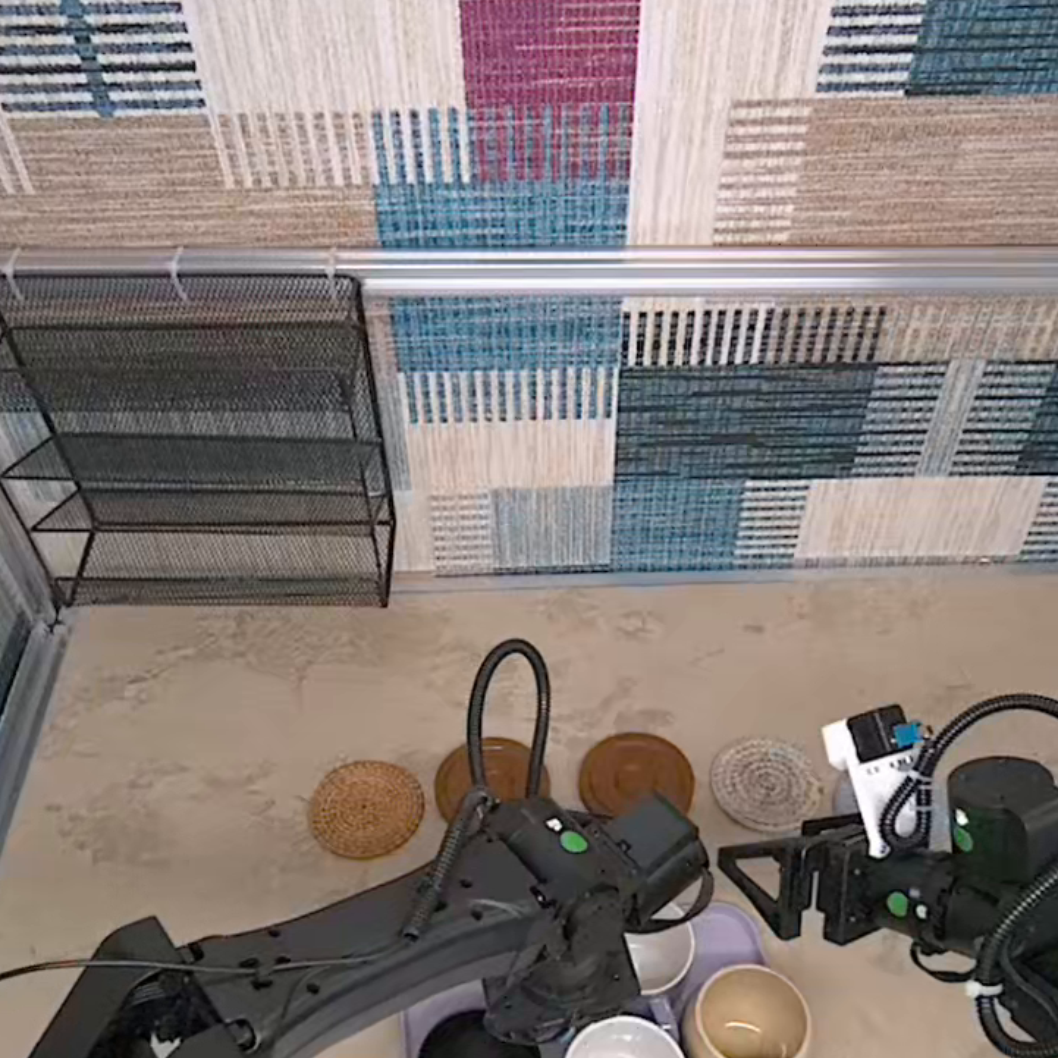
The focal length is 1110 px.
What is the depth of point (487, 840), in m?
0.590
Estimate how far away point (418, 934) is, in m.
0.527
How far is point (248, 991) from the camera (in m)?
0.476
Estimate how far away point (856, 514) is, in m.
1.215
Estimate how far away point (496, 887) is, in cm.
56.4
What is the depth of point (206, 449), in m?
1.133
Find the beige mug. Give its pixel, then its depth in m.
(749, 1026), 0.893 m
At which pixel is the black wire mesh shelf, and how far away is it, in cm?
(150, 432), 111.1 cm
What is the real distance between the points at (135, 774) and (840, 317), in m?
0.793
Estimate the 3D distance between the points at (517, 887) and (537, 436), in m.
0.663
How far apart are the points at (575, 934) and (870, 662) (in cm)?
68.9
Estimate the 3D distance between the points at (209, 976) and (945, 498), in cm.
98.4
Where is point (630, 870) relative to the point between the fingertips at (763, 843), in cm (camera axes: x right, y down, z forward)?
-10.8, -0.4, -14.7
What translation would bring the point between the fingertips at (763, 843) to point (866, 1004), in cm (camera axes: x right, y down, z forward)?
11.0, 15.1, 12.3
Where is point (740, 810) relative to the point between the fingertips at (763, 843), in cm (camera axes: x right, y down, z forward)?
2.5, 0.2, 23.3
